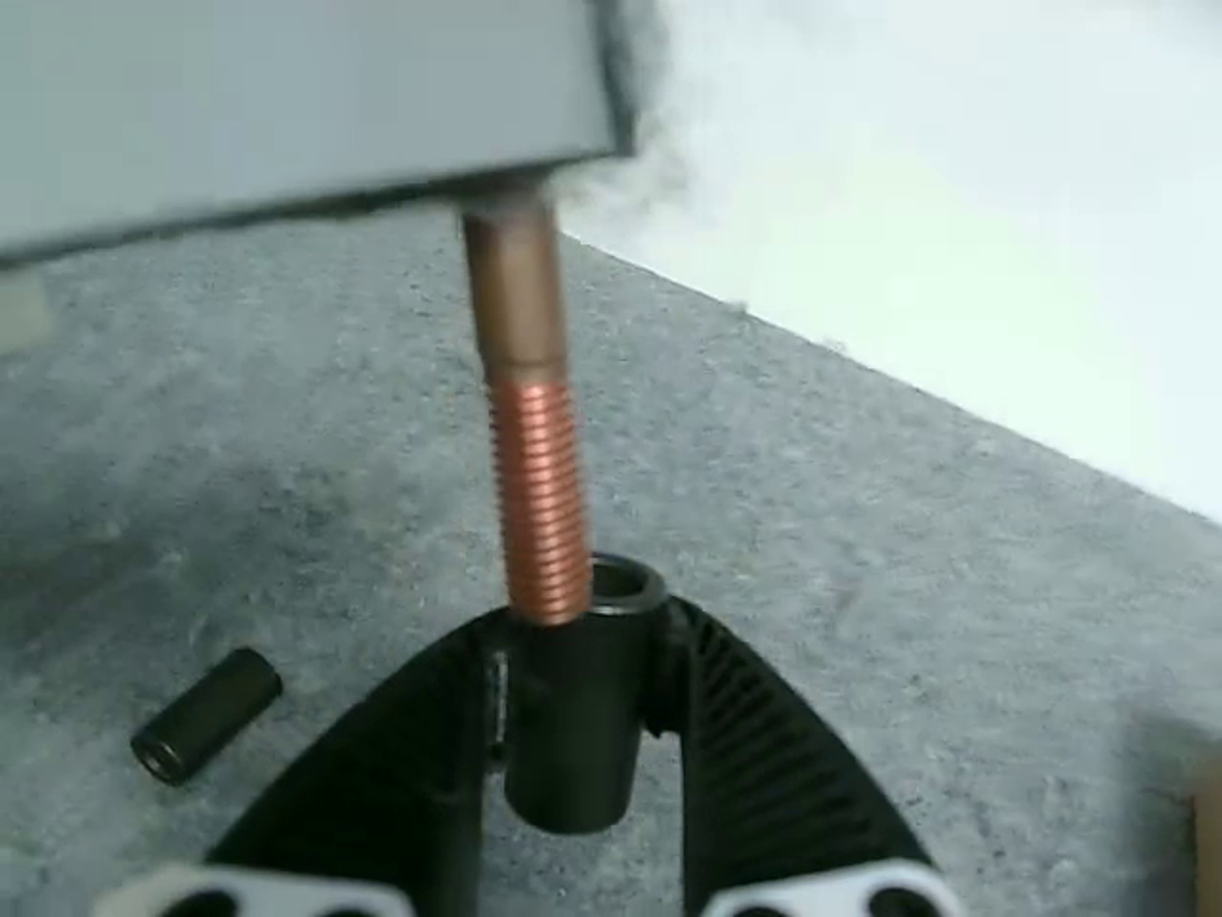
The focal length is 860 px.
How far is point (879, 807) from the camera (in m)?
0.088
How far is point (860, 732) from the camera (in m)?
0.265
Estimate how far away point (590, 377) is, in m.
0.415
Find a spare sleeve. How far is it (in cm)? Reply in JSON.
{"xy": [207, 713], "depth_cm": 22.0}
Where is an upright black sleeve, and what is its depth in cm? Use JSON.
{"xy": [575, 734], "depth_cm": 11.8}
